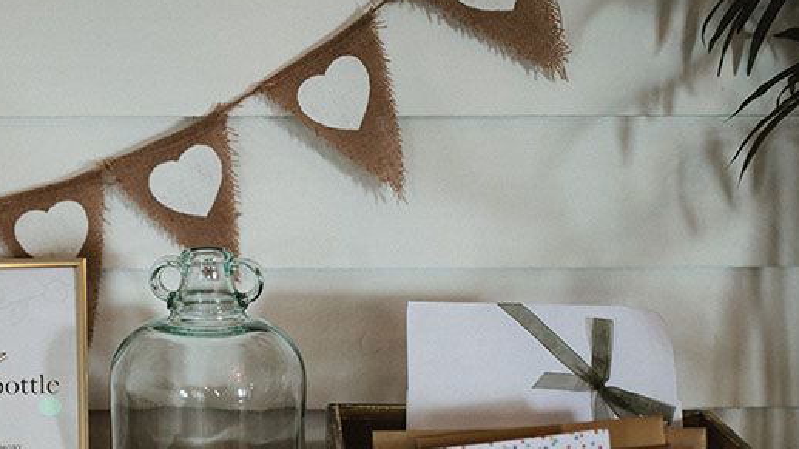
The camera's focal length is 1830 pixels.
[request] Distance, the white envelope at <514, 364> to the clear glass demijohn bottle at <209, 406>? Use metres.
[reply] The distance is about 0.27 metres.
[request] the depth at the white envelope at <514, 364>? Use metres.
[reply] Approximately 1.56 metres.
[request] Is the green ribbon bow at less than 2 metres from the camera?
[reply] yes
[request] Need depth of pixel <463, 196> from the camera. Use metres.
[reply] About 1.67 metres from the camera.
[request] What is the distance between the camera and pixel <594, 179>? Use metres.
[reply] It's about 1.67 metres away.
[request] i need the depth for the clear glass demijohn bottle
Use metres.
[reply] Its depth is about 1.63 metres.
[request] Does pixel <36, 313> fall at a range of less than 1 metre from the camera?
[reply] no
